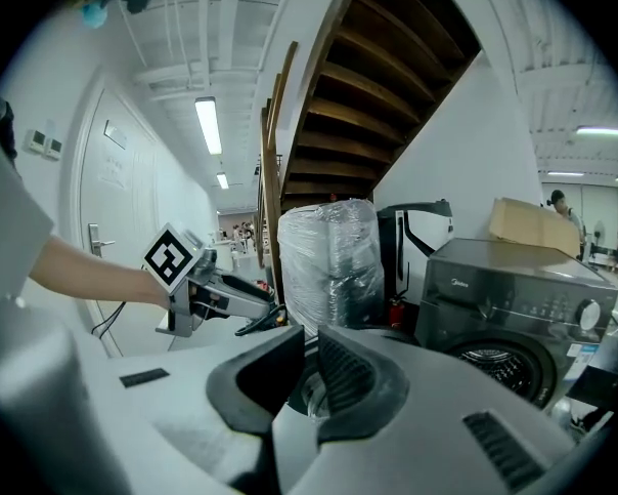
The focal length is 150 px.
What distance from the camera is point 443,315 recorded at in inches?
13.32

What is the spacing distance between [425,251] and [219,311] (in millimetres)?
1277

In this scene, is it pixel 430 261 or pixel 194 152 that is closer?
pixel 430 261

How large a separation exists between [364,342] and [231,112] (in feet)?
7.877

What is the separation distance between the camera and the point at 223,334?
132.2 cm

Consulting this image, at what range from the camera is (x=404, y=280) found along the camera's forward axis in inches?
44.81

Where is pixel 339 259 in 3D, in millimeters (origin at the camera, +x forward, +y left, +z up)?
(805, -159, -65)

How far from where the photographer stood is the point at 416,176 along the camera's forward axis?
4.309 feet

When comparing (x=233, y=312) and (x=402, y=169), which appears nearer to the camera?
(x=233, y=312)

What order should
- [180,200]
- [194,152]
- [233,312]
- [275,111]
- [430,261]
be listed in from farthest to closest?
[194,152] → [180,200] → [275,111] → [430,261] → [233,312]

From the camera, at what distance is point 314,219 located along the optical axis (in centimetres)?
79.1

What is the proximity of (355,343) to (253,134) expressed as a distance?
2725mm

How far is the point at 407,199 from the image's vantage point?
1.462 m

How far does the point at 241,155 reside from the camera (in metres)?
2.547

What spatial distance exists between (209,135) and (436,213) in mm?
2422

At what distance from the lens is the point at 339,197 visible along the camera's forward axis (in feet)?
5.998

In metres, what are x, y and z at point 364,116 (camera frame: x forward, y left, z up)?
(1.041, -0.472, 1.119)

